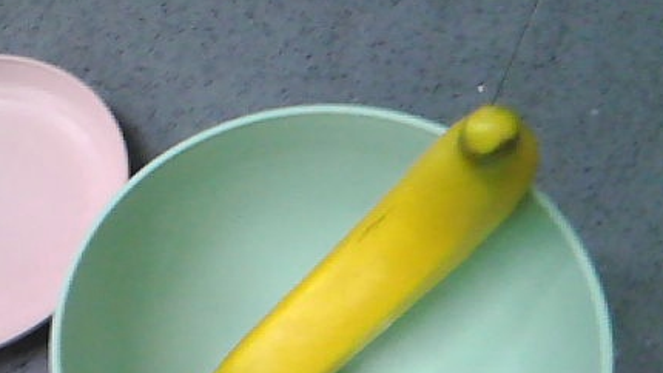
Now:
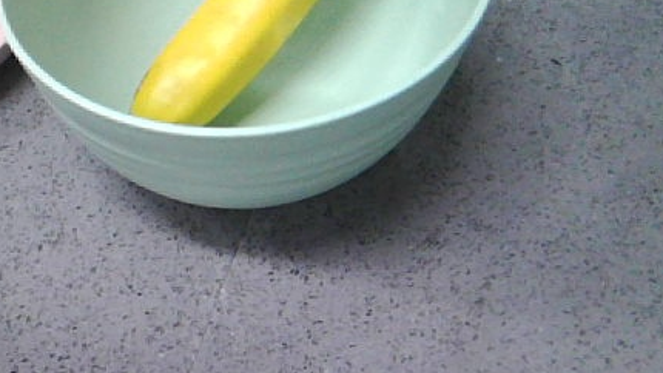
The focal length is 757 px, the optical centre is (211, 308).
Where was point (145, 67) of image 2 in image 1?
[220, 330]
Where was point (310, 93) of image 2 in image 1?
out of view
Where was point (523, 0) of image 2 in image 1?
[660, 267]
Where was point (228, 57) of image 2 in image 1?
out of view
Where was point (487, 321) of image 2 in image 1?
out of view
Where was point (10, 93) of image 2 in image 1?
hidden
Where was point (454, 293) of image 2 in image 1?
out of view
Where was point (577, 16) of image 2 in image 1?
out of view
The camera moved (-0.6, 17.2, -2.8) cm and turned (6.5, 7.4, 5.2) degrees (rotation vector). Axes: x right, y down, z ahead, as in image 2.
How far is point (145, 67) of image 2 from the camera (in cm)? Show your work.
In image 1: (220, 330)
Lens distortion: small
Without the rotation = (220, 330) rotated by (-6.5, -7.4, -5.2) degrees = (127, 421)
Disparity in y = 421 − 67 = 354 px
Pixels from centre = 421 − 308 = 113 px
Depth = (focal length × move down − pixels from centre × move ahead) ÷ disparity = (757 × 17.2 − 113 × (-2.8)) ÷ 354 = (13020.4 − (-316.4)) ÷ 354 = 13336.8 ÷ 354 = 37.7 cm
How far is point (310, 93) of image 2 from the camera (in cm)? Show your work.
In image 1: out of view, so can't triangulate
Estimated depth ≈ 37.7 cm
